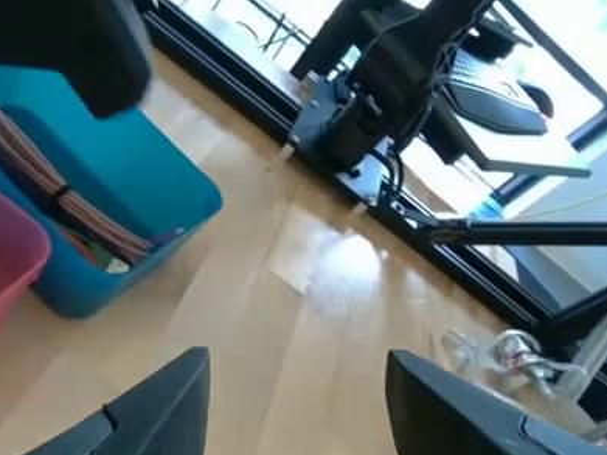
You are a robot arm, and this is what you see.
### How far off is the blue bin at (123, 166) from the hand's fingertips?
12.5 inches

